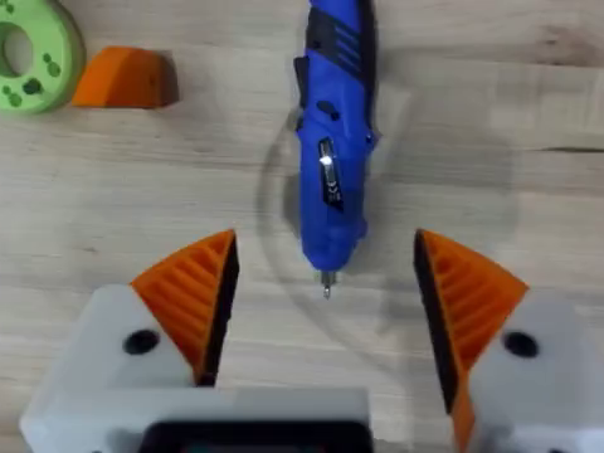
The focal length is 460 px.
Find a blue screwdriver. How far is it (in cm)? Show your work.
Pixel: (332, 139)
Edges: (299, 145), (373, 144)
Size in the image = √((373 - 299)² + (145 - 144)²) = 74 px
Actual size ≈ 5.1 cm
Depth = focal length × actual size / size in the image = 460 × 5.1 / 74 = 31.7 cm
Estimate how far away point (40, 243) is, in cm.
38.2
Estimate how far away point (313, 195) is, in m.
0.316
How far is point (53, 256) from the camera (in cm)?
38.4
